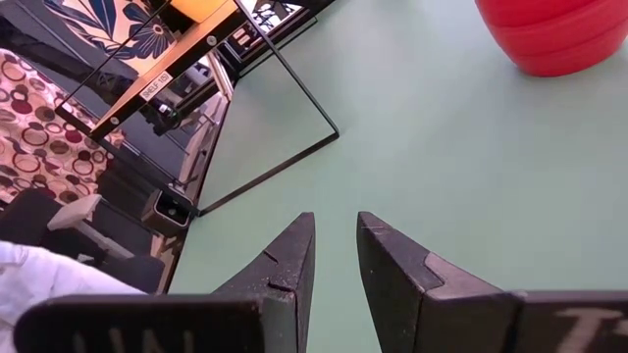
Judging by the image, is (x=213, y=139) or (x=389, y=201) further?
(x=213, y=139)

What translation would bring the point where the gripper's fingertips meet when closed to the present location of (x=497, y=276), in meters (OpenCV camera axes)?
(0.080, 0.029, 0.044)

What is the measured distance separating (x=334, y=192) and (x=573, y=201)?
15.8cm

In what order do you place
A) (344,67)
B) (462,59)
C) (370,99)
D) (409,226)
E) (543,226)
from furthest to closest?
1. (344,67)
2. (370,99)
3. (462,59)
4. (409,226)
5. (543,226)

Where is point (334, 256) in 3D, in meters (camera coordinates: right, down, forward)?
(0.015, 0.055, 0.224)

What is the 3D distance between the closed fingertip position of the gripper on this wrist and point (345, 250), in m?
0.117

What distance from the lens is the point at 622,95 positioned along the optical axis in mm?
172

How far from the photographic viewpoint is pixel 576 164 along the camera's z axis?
0.164 meters

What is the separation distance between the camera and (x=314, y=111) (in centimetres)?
38.5

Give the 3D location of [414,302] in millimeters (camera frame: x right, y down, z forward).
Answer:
(21, 25, 64)

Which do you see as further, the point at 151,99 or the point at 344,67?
the point at 344,67

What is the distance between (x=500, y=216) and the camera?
0.171 m

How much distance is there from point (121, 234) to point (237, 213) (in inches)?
75.54

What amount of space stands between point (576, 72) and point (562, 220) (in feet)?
0.357

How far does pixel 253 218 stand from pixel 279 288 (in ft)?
0.872

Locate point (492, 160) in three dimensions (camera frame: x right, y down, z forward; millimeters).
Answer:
(111, -11, 196)

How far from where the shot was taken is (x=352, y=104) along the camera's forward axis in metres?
0.341

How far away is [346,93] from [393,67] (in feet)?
0.192

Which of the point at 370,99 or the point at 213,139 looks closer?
the point at 370,99

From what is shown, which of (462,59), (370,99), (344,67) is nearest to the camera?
(462,59)

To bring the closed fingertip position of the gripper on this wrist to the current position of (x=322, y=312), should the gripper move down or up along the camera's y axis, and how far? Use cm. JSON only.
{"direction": "down", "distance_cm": 6.7}

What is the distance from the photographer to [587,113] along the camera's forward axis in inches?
6.98

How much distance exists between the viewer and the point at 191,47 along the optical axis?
254 mm

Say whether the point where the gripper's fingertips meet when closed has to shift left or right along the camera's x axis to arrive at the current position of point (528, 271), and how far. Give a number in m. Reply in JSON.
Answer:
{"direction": "right", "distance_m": 0.090}

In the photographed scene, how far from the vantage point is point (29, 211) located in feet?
3.852

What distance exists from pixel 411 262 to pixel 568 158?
153 mm

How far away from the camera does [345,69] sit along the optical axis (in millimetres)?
408
